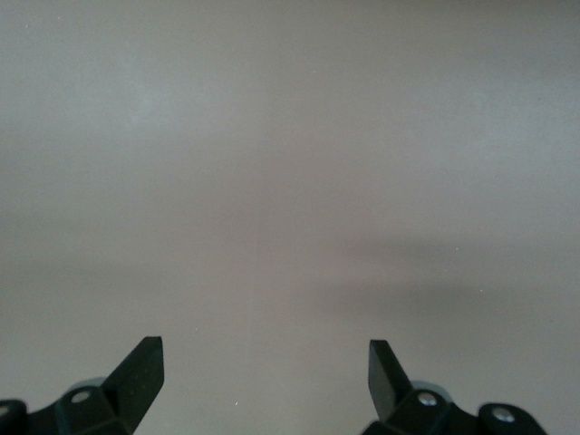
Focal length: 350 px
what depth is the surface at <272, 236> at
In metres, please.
0.517
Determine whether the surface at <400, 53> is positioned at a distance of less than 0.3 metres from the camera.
no
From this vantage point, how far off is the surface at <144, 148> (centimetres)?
49.6
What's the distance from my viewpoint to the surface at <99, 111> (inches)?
19.2
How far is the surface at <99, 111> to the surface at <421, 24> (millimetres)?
461
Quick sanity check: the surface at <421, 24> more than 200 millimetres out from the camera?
yes
